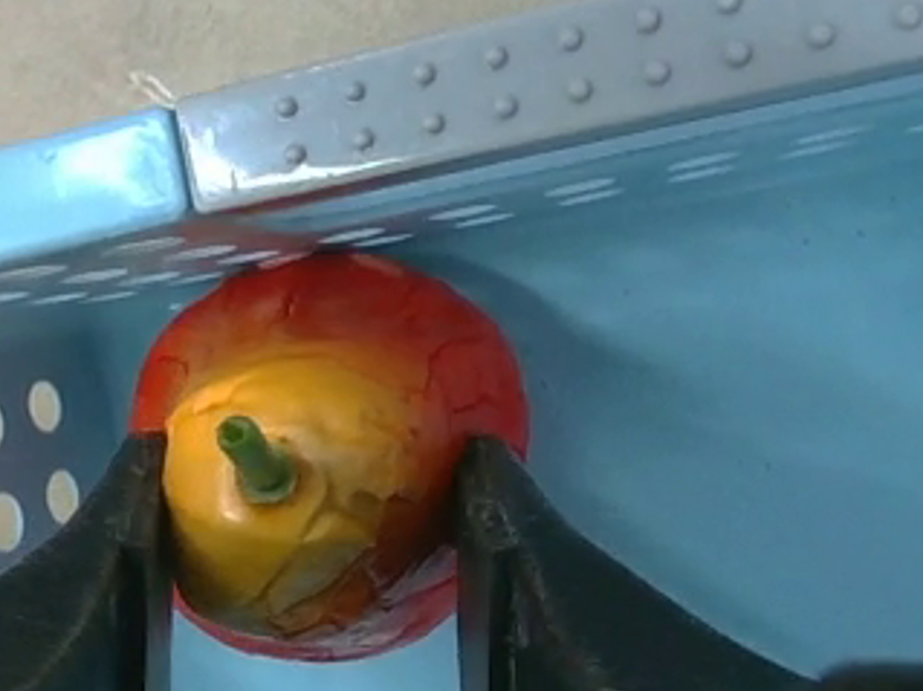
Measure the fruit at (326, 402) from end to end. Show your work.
Real size ≈ 5.0 cm
Edge pixels: (287, 262), (395, 643)
Apparent size = √((395 - 287)² + (643 - 262)²) = 396 px
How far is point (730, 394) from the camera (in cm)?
16.9
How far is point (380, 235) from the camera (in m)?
0.153
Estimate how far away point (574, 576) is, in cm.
9.5
